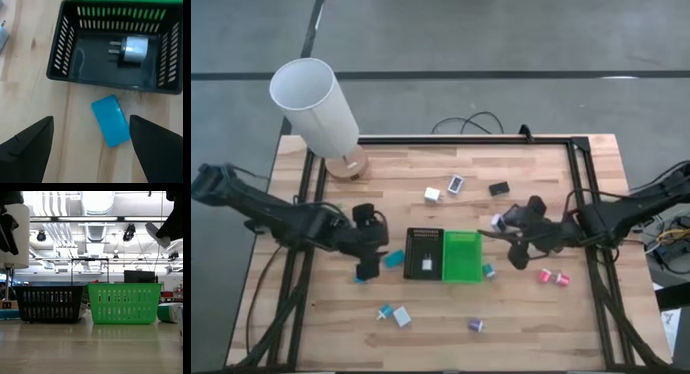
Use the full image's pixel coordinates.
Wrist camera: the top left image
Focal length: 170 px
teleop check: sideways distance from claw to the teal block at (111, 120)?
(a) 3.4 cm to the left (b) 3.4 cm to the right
b

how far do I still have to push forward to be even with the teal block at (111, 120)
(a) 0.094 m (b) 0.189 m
a

